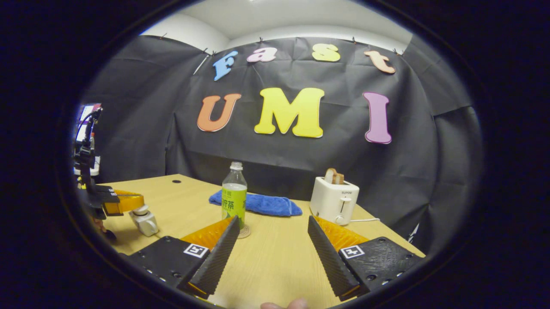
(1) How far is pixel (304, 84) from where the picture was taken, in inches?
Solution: Around 26.6 in.
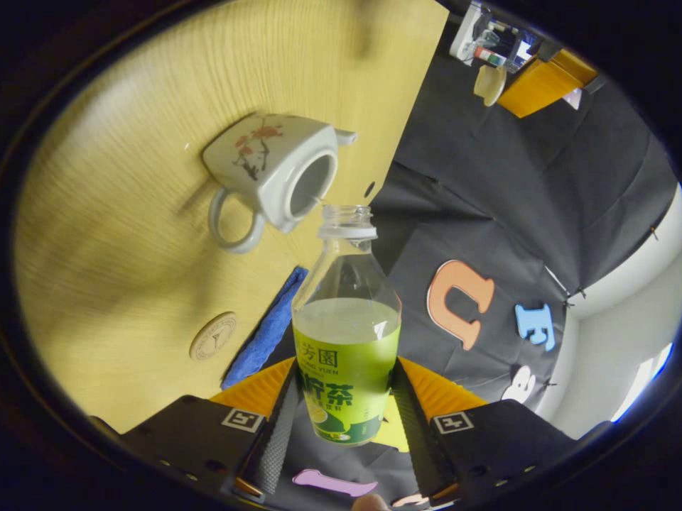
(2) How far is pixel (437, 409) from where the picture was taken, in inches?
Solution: Around 2.7 in.
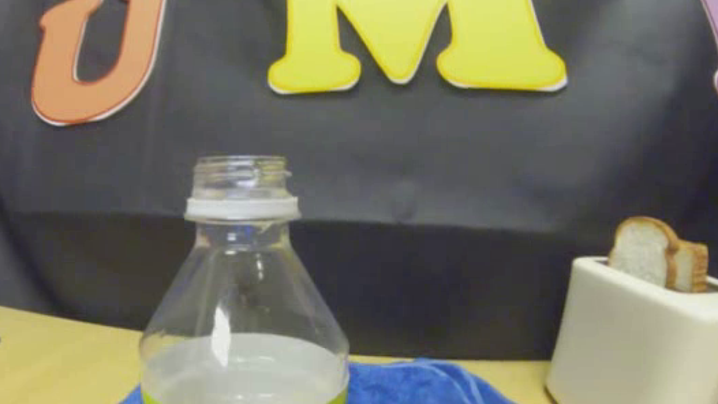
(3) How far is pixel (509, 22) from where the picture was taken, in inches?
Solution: Around 18.6 in.
